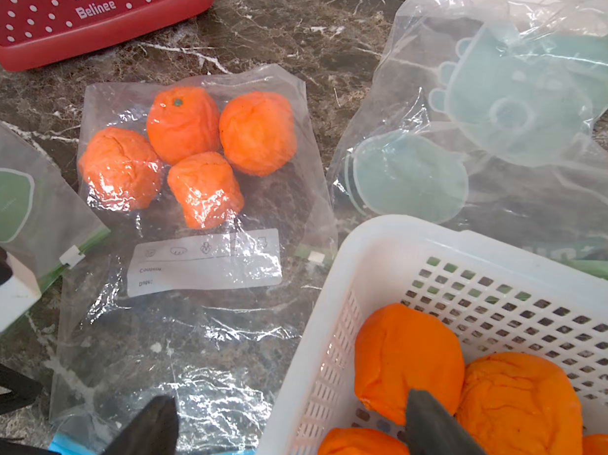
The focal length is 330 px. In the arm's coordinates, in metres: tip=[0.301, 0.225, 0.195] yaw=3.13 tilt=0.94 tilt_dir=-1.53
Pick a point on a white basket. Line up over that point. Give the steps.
White basket: pixel (484, 253)
Where the gripper would land: (302, 408)
Error right in the image ≈ 0.105 m
Error up in the image ≈ 0.074 m
Image right, in the arm's axes = (cos(yaw), sin(yaw)) = (cos(3.13), sin(3.13)) = (-1.000, 0.012)
Image up, in the arm's axes = (-sin(yaw), cos(yaw)) = (-0.012, -1.000)
Move = error right × image right + error up × image up = 0.105 × (-1.000, 0.012) + 0.074 × (-0.012, -1.000) = (-0.106, -0.073) m
New position = tip + move = (0.301, 0.225) + (-0.106, -0.073) = (0.195, 0.152) m
Distance to move = √((-0.106)² + (-0.073)²) = 0.129 m
Lined up to begin with (within 0.02 m)? 0.129 ≥ 0.02, so no
